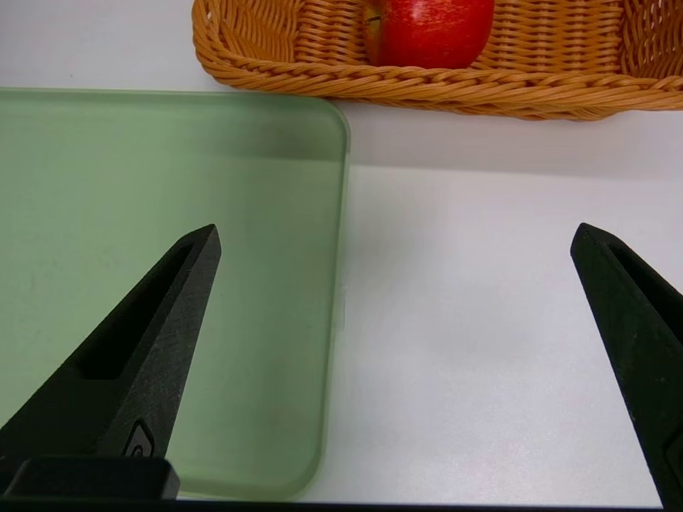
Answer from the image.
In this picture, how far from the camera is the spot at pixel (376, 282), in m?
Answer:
0.308
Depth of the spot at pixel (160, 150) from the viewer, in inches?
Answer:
13.5
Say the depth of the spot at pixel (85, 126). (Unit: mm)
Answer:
352
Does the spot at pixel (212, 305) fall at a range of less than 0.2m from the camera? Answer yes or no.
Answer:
No.
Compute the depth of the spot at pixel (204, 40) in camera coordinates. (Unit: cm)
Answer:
25.5
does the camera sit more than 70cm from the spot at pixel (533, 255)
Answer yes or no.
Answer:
No.
